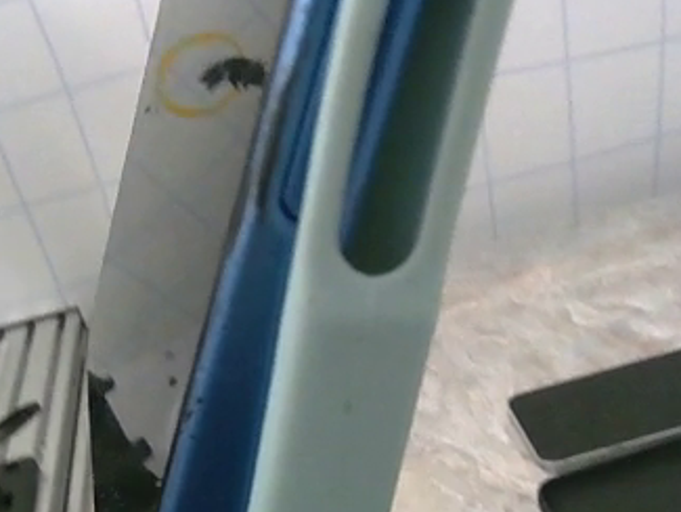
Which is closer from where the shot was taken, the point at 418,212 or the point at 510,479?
the point at 418,212

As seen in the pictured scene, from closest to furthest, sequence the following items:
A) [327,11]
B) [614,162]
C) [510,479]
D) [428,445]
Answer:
[327,11] → [510,479] → [428,445] → [614,162]

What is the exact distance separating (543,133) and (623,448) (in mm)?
378

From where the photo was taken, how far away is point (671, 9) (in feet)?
2.479

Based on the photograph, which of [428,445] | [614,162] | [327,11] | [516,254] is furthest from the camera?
[614,162]

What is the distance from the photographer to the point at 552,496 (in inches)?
18.29

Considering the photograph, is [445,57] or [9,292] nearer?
[445,57]

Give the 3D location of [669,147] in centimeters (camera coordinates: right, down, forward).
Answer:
(32.0, -10.4, 81.9)

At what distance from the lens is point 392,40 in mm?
46

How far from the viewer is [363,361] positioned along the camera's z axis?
5.2 cm

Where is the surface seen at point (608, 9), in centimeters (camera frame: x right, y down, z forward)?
(23.5, -21.6, 74.4)

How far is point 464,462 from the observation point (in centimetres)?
50.7

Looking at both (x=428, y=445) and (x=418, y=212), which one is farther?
(x=428, y=445)

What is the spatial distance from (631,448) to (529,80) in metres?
0.386

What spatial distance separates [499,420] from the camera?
0.534 m

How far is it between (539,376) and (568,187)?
302mm

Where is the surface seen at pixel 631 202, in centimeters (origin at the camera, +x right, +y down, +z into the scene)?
(29.1, -5.3, 83.7)

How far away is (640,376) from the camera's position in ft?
1.753

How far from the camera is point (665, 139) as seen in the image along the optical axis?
0.813 meters

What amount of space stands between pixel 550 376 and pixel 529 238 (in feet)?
0.645

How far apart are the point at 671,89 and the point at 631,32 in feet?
0.245

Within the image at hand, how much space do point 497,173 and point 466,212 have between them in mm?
48

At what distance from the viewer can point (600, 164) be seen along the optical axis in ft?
2.661
